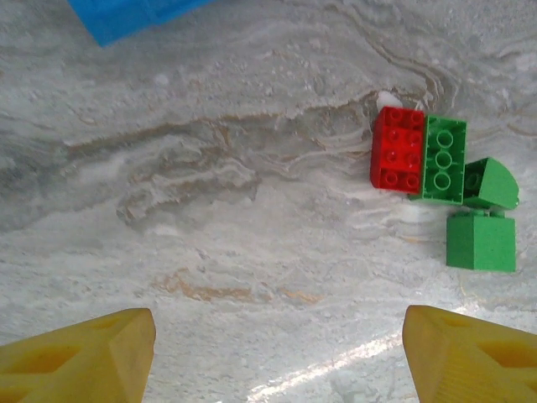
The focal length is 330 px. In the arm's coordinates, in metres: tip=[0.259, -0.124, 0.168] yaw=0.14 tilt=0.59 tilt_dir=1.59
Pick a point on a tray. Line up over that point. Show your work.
Tray: at (126, 17)
Spot straight below the gripper: (260, 279)
Offset right in the picture ≈ -0.090 m
Offset up in the picture ≈ 0.172 m
Picture right, in the arm's axes = (cos(yaw), sin(yaw)) = (cos(0.14), sin(0.14)) = (0.990, 0.140)
Picture up, in the arm's axes = (-sin(yaw), cos(yaw)) = (-0.140, 0.990)
Move = offset right × picture right + offset up × picture up = -0.090 × (0.990, 0.140) + 0.172 × (-0.140, 0.990) = (-0.113, 0.158) m
Goal = tip + move = (0.259, -0.124) + (-0.113, 0.158) = (0.146, 0.034) m
Distance to move = √((-0.113)² + 0.158²) = 0.194 m
Already lined up (within 0.02 m)? 0.194 ≥ 0.02, so no
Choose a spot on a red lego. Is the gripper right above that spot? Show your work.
Red lego: at (398, 149)
Spot straight below the gripper: (260, 279)
Offset right in the picture ≈ 0.101 m
Offset up in the picture ≈ 0.094 m
Picture right, in the arm's axes = (cos(yaw), sin(yaw)) = (cos(0.14), sin(0.14)) = (0.990, 0.140)
Picture up, in the arm's axes = (-sin(yaw), cos(yaw)) = (-0.140, 0.990)
Move = offset right × picture right + offset up × picture up = 0.101 × (0.990, 0.140) + 0.094 × (-0.140, 0.990) = (0.087, 0.107) m
Goal = tip + move = (0.259, -0.124) + (0.087, 0.107) = (0.346, -0.017) m
Distance to move = √(0.087² + 0.107²) = 0.138 m
Lined up (within 0.02 m)? 0.138 ≥ 0.02, so no
